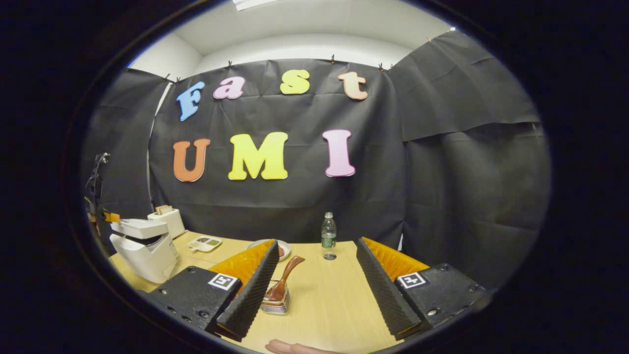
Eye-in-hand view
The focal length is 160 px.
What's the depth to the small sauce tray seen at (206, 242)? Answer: About 23 inches.
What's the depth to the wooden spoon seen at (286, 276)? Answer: About 13 inches.
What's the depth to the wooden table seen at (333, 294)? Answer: About 13 inches.
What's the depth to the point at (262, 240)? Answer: About 27 inches.
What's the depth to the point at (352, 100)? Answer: About 33 inches.
